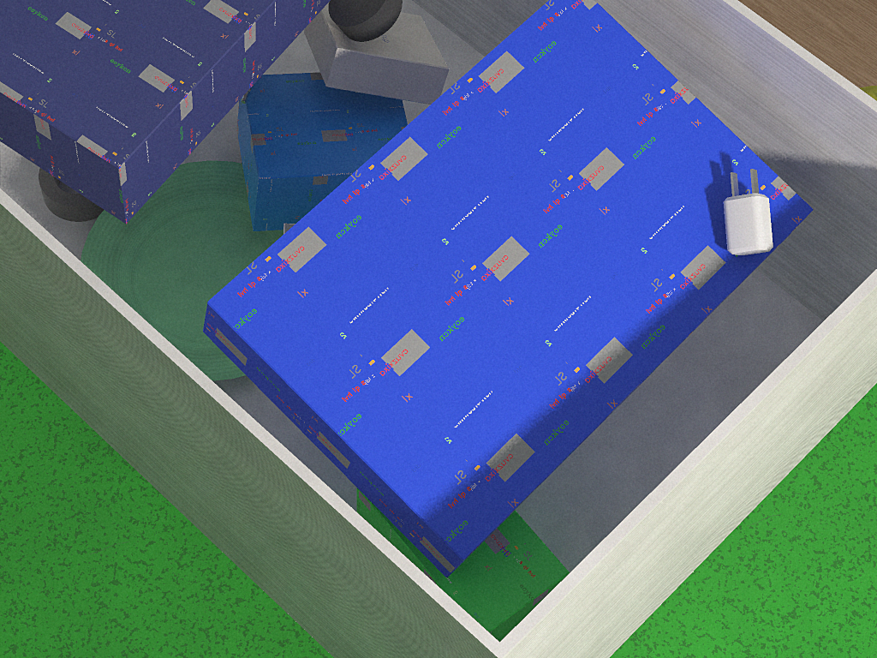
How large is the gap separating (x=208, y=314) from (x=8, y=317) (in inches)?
7.12

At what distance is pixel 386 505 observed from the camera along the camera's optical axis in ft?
3.65

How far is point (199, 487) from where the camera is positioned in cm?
115.8

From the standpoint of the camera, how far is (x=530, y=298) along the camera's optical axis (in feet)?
3.70

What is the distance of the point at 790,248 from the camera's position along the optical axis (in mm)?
1283

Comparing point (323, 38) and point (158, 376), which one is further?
point (323, 38)

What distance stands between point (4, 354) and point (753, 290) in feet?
1.63

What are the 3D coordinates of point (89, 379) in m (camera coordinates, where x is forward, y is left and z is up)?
(1.180, 0.209, -0.030)

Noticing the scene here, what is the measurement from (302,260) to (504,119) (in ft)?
0.49

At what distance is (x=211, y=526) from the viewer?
47.02 inches

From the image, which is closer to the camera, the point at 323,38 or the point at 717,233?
the point at 717,233

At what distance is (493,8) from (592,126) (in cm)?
22.2

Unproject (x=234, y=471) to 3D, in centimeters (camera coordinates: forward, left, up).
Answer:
(108.2, 11.2, -7.8)

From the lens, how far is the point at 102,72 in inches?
45.59

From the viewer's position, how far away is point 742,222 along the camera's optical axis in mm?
1139

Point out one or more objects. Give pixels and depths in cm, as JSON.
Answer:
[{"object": "box", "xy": [307, 142], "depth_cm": 128.2}]

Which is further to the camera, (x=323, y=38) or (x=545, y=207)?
(x=323, y=38)

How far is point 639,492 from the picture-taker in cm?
124.3
